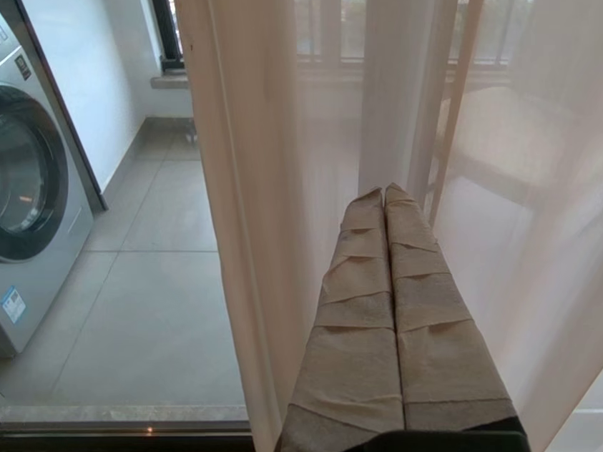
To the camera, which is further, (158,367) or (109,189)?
(109,189)

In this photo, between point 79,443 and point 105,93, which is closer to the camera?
point 79,443

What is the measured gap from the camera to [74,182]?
1.581 meters

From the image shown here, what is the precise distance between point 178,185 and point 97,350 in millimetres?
746

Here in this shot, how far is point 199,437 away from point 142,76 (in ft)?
5.007

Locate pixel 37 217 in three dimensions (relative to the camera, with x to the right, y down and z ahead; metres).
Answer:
(-0.753, -0.025, 1.390)

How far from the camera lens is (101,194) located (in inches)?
70.83

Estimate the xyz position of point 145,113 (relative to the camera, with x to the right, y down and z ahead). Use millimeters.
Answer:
(-695, -508, 2141)

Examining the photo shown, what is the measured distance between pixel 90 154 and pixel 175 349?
31.70 inches

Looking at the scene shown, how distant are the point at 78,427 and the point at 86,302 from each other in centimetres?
43.9

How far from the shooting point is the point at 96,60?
1.778m

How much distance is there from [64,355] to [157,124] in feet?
3.756

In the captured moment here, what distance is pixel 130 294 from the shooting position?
153.7cm

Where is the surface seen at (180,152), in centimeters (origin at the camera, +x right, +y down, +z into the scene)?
(-52.2, -32.1, 207.3)

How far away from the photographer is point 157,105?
2.126 metres

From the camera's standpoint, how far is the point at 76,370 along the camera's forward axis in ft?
4.455

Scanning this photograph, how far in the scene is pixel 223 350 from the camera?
1.367 m

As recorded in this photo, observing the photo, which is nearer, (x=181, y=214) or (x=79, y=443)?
(x=79, y=443)

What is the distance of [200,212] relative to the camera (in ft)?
5.876

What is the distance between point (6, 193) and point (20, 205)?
0.062m

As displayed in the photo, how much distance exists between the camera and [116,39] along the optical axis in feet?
6.330
